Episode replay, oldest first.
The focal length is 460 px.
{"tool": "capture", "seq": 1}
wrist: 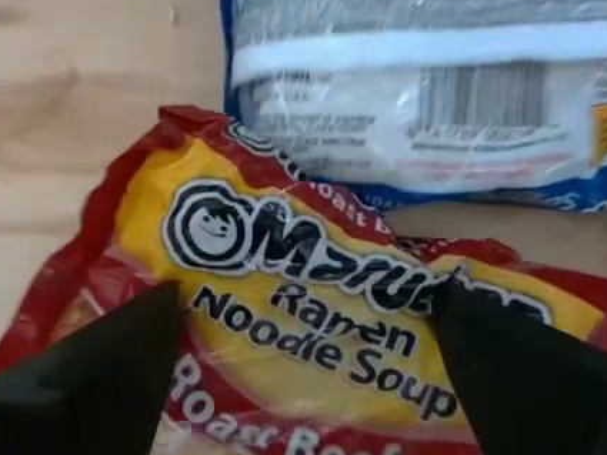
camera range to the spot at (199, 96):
6 inches
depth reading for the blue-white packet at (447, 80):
5 inches
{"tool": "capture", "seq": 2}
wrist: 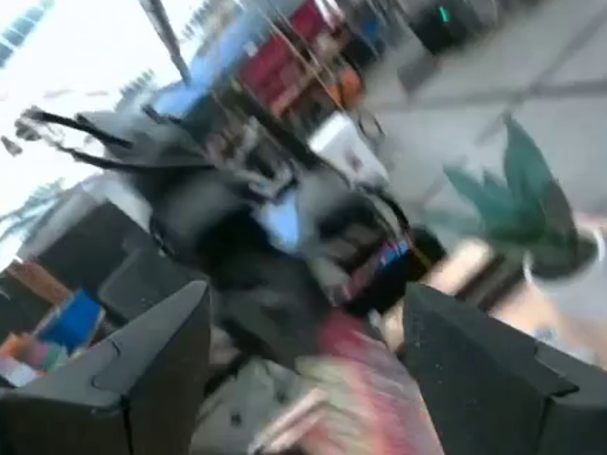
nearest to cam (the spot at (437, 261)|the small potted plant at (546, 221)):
the small potted plant at (546, 221)
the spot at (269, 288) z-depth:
12 inches
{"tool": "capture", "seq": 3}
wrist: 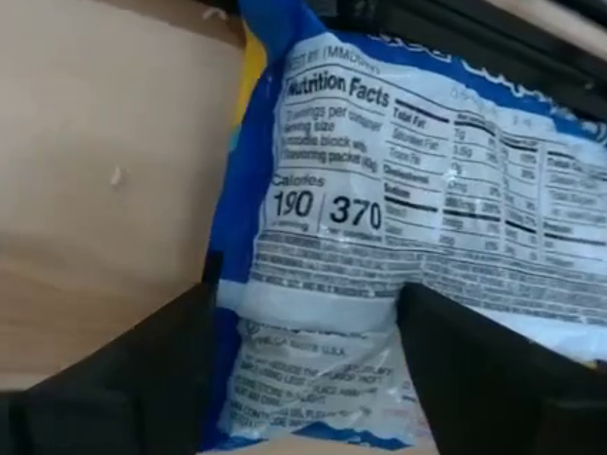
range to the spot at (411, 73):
5 inches
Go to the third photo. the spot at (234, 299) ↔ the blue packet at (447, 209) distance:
2 inches
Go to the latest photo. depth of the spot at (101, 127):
4 inches
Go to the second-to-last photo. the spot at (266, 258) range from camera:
13 inches
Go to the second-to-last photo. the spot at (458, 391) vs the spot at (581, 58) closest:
the spot at (458, 391)
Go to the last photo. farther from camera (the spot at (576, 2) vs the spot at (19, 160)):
the spot at (576, 2)
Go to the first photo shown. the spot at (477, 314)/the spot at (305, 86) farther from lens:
the spot at (305, 86)
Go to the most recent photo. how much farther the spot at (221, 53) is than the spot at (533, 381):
2 inches
